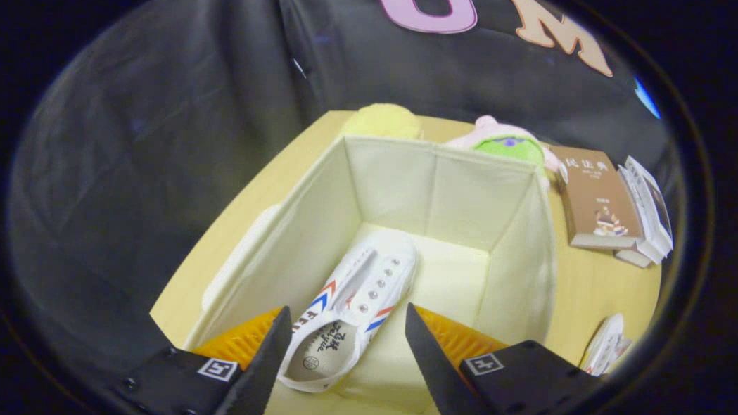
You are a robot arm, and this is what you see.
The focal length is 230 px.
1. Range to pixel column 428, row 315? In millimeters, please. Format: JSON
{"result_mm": 123}
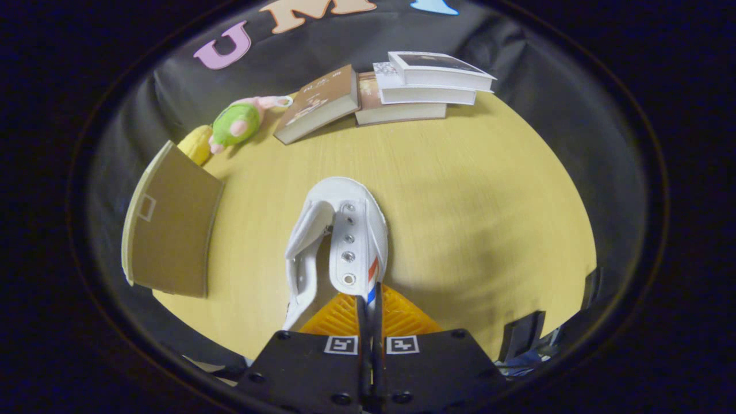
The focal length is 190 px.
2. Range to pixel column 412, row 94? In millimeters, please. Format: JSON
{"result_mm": 235}
